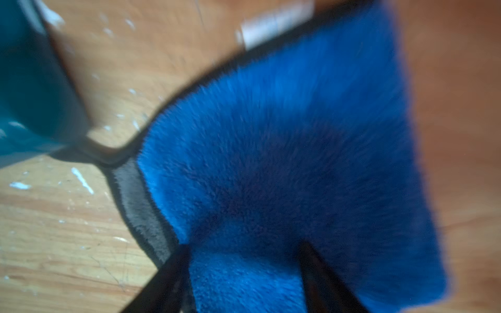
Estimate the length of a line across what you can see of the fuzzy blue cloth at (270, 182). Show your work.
Real span ≈ 14.7 cm
Opposite edges: (158, 207), (413, 151)
Span in pixels = sqrt((413 - 158)^2 + (207 - 151)^2) = 261 px
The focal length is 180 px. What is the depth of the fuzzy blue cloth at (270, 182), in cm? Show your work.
Depth = focal length * real span / span in pixels = 180 * 14.7 / 261 = 10.1 cm
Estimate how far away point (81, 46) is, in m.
0.091
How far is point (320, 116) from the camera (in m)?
0.090
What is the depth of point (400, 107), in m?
0.090
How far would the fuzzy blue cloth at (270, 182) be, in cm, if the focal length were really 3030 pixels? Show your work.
Depth = focal length * real span / span in pixels = 3030 * 14.7 / 261 = 170.7 cm
